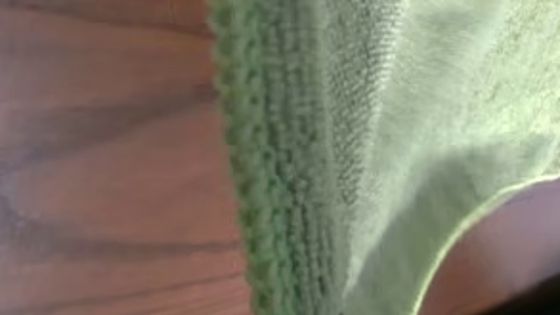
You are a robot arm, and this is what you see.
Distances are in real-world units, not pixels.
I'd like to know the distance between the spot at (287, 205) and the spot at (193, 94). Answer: About 9.0 centimetres.
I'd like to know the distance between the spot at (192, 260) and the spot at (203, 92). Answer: About 6.5 centimetres.
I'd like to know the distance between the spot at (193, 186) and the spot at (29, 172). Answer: About 4.8 centimetres.
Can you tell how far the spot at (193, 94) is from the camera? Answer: About 16.1 centimetres.
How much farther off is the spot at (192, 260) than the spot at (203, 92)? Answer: About 4.0 centimetres.
